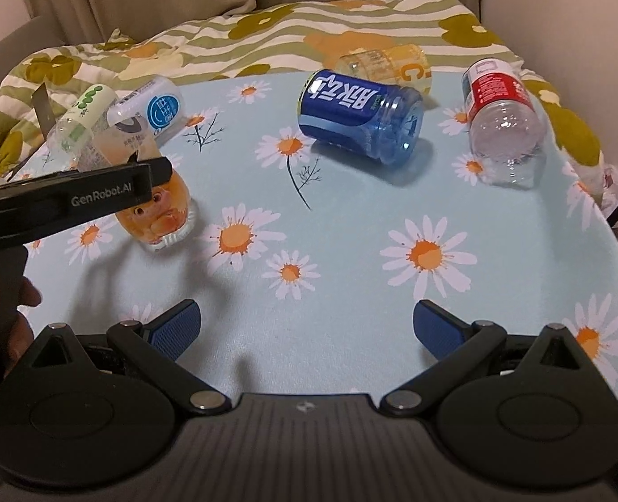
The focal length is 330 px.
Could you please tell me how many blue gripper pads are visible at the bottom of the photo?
There are two blue gripper pads.
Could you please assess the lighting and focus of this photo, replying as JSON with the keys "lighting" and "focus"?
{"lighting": "bright enough to see the scene clearly", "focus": "mostly sharp"}
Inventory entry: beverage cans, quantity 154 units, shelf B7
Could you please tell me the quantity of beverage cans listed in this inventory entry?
The listed quantity is 154 units.
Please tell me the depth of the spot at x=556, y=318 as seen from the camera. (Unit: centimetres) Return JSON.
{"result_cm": 15.9}
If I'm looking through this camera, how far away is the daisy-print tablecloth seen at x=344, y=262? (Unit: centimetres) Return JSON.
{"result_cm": 21.7}
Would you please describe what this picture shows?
A black gripper with blue pads reaches over a light blue tablecloth printed with daisies, with several cans and bottle-like containers lying around the far side and another black arm labelled "Genrobot.AI" on the left.
